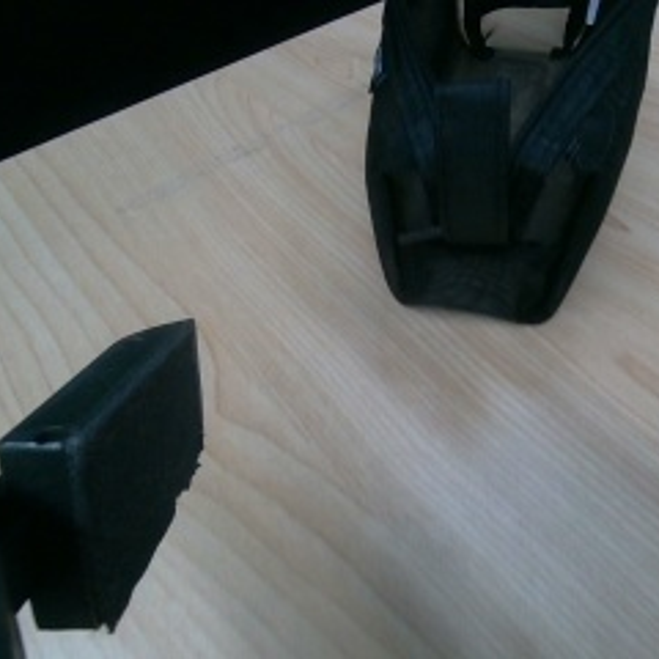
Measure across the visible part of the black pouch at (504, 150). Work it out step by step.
True size ≈ 7.2 cm
Opposite edges: (368, 132), (622, 166)
Size in pixels = √((622 - 368)² + (166 - 132)²) = 256 px
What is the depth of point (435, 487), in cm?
16.6
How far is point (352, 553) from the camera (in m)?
0.16
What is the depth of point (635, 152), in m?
0.26
